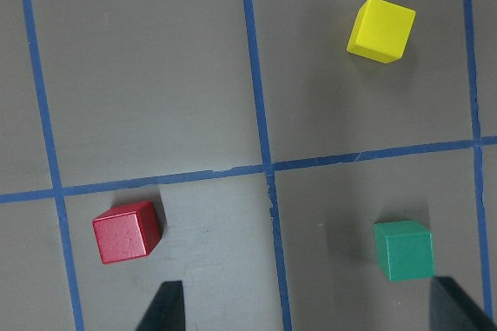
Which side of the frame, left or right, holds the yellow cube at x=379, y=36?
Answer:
right
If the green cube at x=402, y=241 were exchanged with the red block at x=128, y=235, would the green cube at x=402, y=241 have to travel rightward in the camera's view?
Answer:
no
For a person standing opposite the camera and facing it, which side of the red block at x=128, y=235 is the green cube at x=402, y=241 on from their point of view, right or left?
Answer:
left
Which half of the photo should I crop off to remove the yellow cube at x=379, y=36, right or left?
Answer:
right
